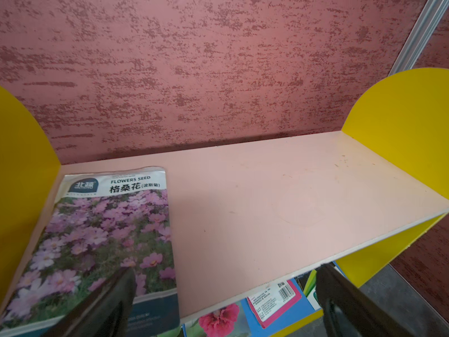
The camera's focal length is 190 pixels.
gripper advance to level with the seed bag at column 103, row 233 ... 0.063 m
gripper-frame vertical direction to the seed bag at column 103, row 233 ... Down
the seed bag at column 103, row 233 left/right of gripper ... Left
